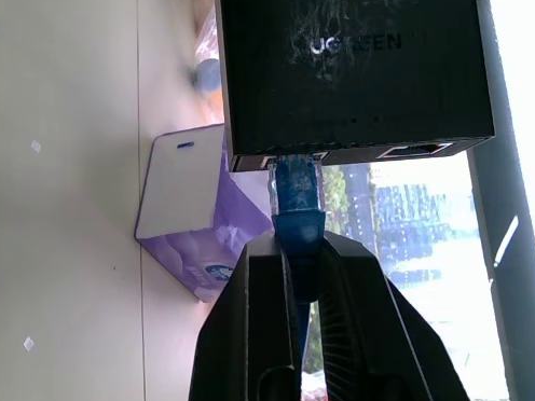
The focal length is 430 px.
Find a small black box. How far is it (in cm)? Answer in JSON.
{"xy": [352, 56], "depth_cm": 8.4}
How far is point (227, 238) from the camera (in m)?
0.318
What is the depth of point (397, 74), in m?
0.084
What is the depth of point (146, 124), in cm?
36.0
